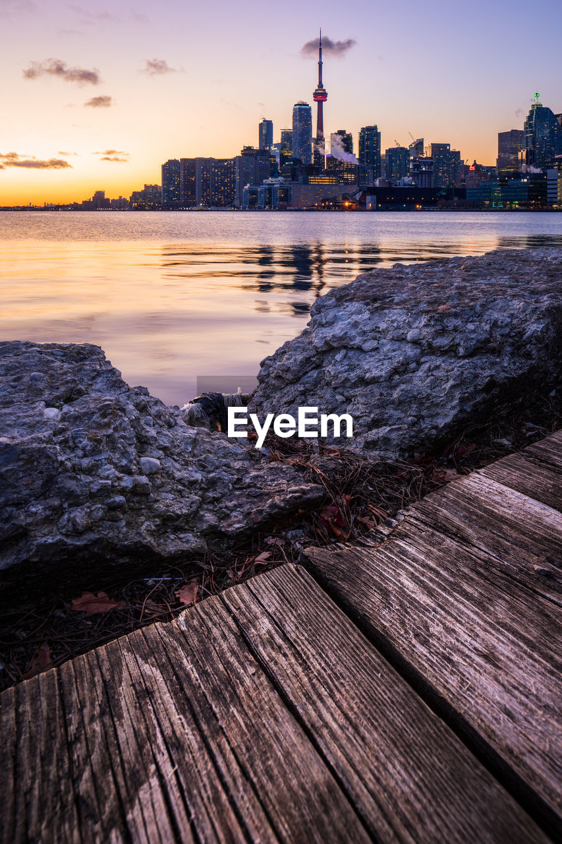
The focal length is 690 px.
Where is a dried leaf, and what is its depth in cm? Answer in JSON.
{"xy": [95, 603], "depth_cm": 100.0}
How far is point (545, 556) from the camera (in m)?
0.97
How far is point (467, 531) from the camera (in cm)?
102.2
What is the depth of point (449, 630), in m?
0.85
